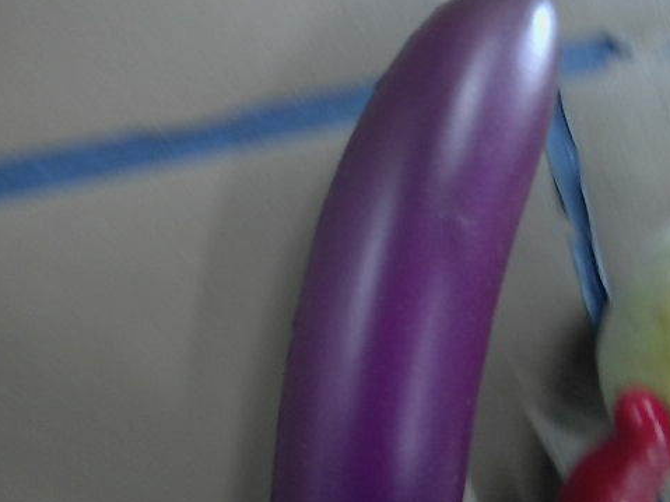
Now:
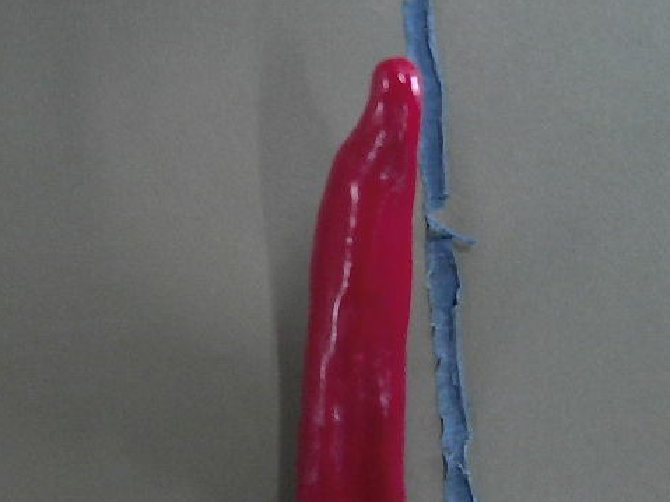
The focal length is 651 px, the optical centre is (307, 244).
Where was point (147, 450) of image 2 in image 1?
out of view
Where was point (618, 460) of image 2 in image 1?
out of view
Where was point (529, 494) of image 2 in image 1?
out of view
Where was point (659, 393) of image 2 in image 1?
out of view
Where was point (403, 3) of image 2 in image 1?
[568, 239]
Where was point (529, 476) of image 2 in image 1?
out of view
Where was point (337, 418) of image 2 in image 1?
out of view
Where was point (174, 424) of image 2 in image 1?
out of view
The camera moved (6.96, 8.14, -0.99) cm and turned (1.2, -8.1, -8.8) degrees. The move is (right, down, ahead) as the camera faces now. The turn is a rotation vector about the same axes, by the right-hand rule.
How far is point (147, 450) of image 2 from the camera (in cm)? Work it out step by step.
Match in image 1: out of view, so can't triangulate
Depth ≈ 16.8 cm
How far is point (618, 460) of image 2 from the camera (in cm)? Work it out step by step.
Match in image 1: out of view, so can't triangulate
Depth ≈ 17.4 cm
